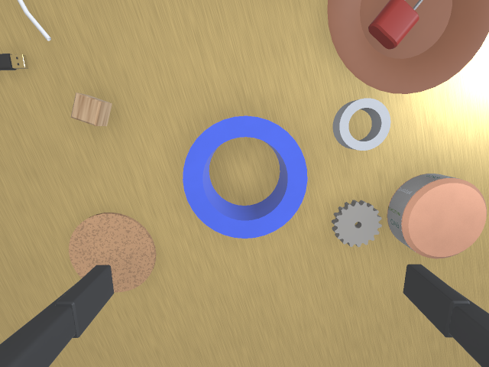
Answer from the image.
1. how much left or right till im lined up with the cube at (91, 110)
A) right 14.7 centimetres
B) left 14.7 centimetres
B
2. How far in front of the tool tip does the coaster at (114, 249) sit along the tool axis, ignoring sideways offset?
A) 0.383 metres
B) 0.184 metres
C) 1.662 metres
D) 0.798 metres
B
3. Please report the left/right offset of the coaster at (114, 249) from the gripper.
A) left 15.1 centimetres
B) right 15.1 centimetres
A
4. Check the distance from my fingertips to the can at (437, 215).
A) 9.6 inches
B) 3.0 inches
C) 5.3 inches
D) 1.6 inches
A
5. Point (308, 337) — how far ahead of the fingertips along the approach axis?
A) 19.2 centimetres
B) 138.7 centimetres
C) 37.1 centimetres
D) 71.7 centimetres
A
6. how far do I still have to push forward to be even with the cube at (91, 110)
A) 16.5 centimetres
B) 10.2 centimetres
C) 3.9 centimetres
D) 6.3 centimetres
A
